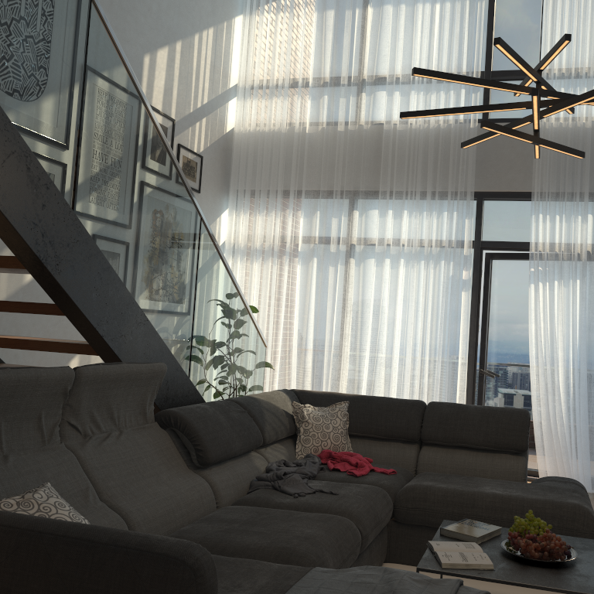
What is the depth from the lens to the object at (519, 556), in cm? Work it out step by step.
Edges: (500, 546), (578, 555)
True size across the line of sight ≈ 30.8 cm
Size in the image = √((578 − 500)² + (555 − 546)²) = 79 px
Focal length ≈ 690 px
Distance from the camera = focal length × true size ÷ size in the image = 690 × 30.8 ÷ 79 = 269.0 cm
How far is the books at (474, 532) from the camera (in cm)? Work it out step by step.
Edges: (443, 527), (498, 535)
True size across the line of sight ≈ 23.8 cm
Size in the image = √((498 − 443)² + (535 − 527)²) = 56 px
Distance from the camera = focal length × true size ÷ size in the image = 690 × 23.8 ÷ 56 = 293.2 cm
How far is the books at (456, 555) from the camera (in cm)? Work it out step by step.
Edges: (427, 542), (493, 569)
True size across the line of sight ≈ 27.4 cm
Size in the image = √((493 − 427)² + (569 − 542)²) = 71 px
Distance from the camera = focal length × true size ÷ size in the image = 690 × 27.4 ÷ 71 = 266.3 cm
